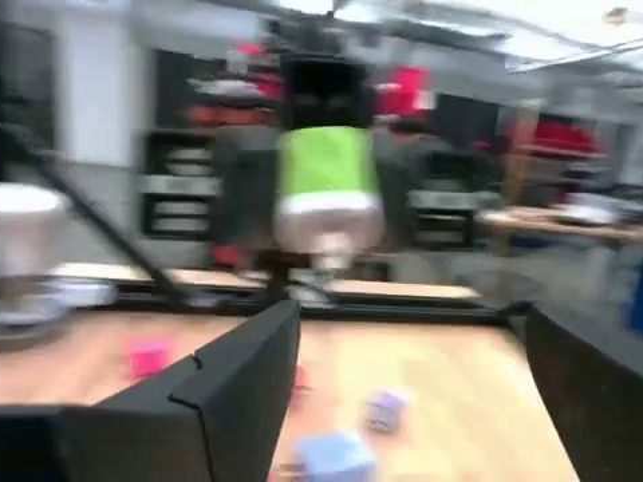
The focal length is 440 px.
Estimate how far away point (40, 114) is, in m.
4.437
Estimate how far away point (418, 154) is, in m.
0.227
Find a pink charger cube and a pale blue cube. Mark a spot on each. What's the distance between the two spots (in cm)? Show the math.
Pink charger cube: at (149, 352), depth ≈ 46.3 cm
Pale blue cube: at (334, 455), depth ≈ 35.3 cm
Offset across the image ≈ 21.5 cm
Depth offset = 46.3 − 35.3 = 11.0 cm
Distance = √(offset across the image² + depth offset²) = √(21.5² + 11.0²) = 24.2 cm
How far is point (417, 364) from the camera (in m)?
0.567
